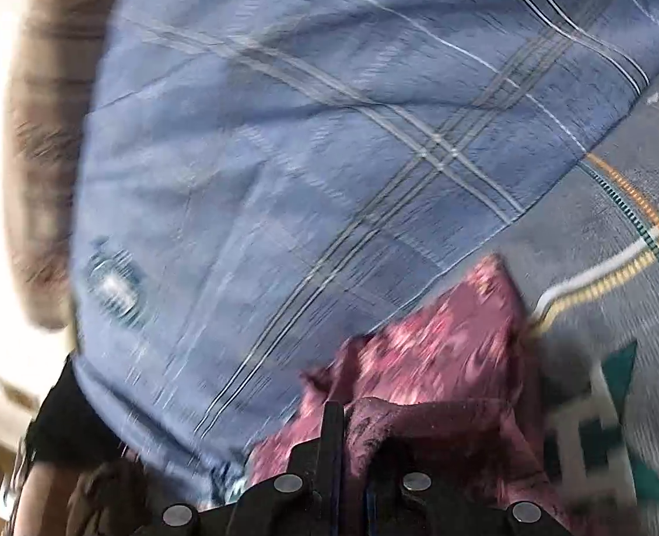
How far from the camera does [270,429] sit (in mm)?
487

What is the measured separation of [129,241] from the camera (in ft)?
1.324

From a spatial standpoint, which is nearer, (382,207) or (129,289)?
(382,207)

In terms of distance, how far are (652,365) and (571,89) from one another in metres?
0.203

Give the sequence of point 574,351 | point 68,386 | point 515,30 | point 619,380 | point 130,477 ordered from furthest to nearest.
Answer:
point 68,386
point 130,477
point 515,30
point 574,351
point 619,380

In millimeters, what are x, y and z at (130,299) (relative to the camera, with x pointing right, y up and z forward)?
(-282, -37, 454)

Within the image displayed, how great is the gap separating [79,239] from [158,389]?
0.924ft

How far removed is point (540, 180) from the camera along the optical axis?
0.764 ft

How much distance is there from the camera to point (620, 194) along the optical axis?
0.508 ft

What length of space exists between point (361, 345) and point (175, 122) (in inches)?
11.07

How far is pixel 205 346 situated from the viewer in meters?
0.442

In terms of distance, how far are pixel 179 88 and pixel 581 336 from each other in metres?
0.354

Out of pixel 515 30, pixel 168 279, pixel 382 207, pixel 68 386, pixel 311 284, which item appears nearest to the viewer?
pixel 515 30

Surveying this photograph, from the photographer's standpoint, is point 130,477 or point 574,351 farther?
point 130,477

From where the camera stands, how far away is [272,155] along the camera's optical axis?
0.296 metres

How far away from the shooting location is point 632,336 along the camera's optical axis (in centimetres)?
11.5

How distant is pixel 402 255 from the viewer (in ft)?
0.994

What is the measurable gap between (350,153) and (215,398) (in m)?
0.397

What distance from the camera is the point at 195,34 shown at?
0.830 feet

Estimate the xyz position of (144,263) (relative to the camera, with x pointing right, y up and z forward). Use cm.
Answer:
(-23.3, 1.2, 41.1)

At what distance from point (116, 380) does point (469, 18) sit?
2.462ft

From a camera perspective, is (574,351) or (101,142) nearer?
(574,351)

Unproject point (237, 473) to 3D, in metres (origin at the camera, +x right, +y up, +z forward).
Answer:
(-0.170, -0.358, 0.547)
